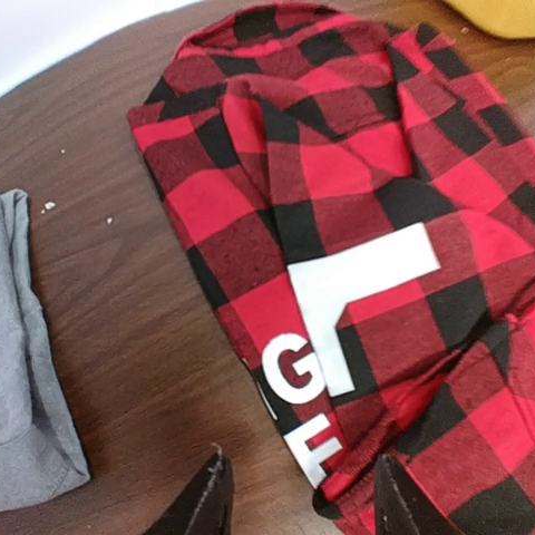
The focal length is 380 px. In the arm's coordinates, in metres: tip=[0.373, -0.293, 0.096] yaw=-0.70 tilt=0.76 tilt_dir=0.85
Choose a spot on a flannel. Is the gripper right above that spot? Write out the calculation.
Flannel: at (421, 305)
Going straight down, the gripper lands at: (297, 443)
Offset right in the picture ≈ 0.062 m
Offset up in the picture ≈ 0.068 m
Picture right, in the arm's axes = (cos(yaw), sin(yaw)) = (cos(-0.70), sin(-0.70)) = (0.765, -0.644)
Picture up, in the arm's axes = (-sin(yaw), cos(yaw)) = (0.644, 0.765)
Move = offset right · picture right + offset up · picture up = 0.062 · (0.765, -0.644) + 0.068 · (0.644, 0.765) = (0.091, 0.012) m
Goal = tip + move = (0.373, -0.293) + (0.091, 0.012) = (0.464, -0.281) m
Length of the move = √(0.091² + 0.012²) = 0.092 m
Lined up (within 0.02 m)? 0.092 ≥ 0.02, so no
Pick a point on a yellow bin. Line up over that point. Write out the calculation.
Yellow bin: at (514, 19)
Going straight down, the gripper lands at: (297, 443)
Offset right in the picture ≈ 0.210 m
Offset up in the picture ≈ 0.352 m
Picture right, in the arm's axes = (cos(yaw), sin(yaw)) = (cos(-0.70), sin(-0.70)) = (0.765, -0.644)
Picture up, in the arm's axes = (-sin(yaw), cos(yaw)) = (0.644, 0.765)
Move = offset right · picture right + offset up · picture up = 0.210 · (0.765, -0.644) + 0.352 · (0.644, 0.765) = (0.387, 0.134) m
Goal = tip + move = (0.373, -0.293) + (0.387, 0.134) = (0.760, -0.159) m
Length of the move = √(0.387² + 0.134²) = 0.410 m
Lined up before the move (within 0.02 m)? 0.410 ≥ 0.02, so no
